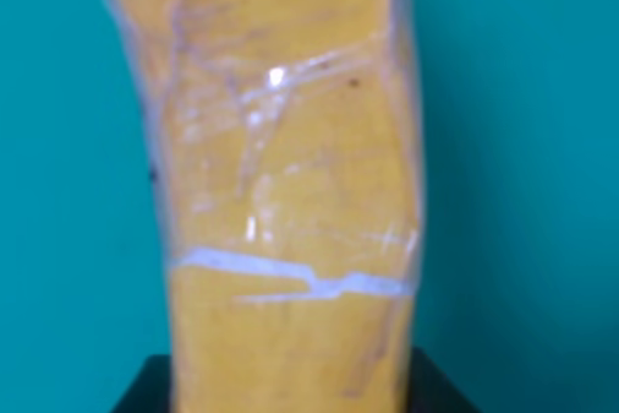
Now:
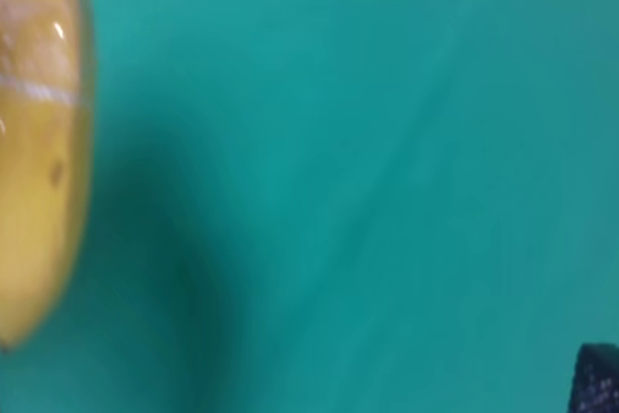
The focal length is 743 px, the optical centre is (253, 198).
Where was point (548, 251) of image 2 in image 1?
out of view
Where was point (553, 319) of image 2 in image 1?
out of view
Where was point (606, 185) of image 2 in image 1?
out of view
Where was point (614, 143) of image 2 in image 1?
out of view
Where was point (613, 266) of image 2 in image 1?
out of view
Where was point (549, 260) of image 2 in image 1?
out of view
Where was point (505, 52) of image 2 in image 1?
out of view
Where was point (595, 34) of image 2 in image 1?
out of view
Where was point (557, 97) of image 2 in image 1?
out of view
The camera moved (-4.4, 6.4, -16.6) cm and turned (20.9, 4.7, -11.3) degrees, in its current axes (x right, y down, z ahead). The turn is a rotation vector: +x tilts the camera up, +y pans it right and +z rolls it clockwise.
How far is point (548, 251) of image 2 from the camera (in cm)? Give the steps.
In image 1: out of view, so can't triangulate
Depth ≈ 43.2 cm
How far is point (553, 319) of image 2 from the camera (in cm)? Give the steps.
In image 1: out of view, so can't triangulate
Depth ≈ 42.9 cm
